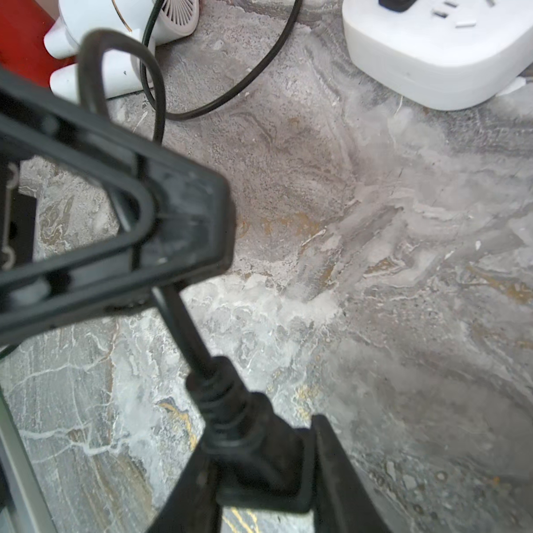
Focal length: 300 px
What move in the plane normal to the approach direction makes the tool tip face the white power strip at pixel (448, 50) head-on (millimeters)? Number only. Count right and down as positive.
=> [78, -107]
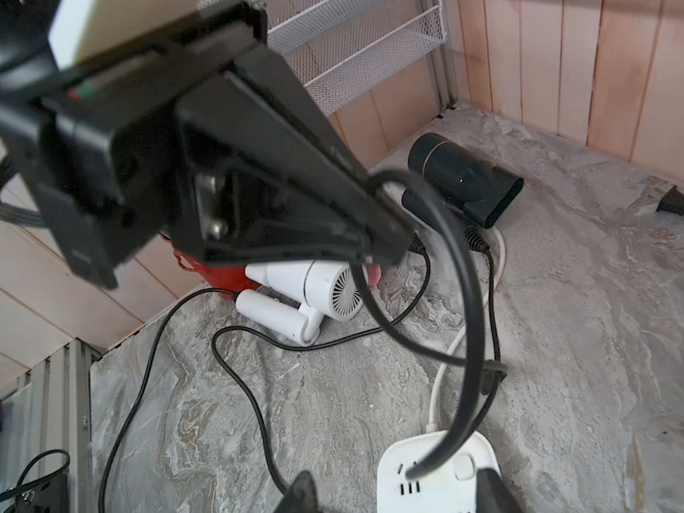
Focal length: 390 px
What move in the plane normal to the approach direction makes the tool tip face the white square power strip at pixel (427, 508) head-on (millimeters)? Number only. Use signs: + is right and down.
=> [20, 192]
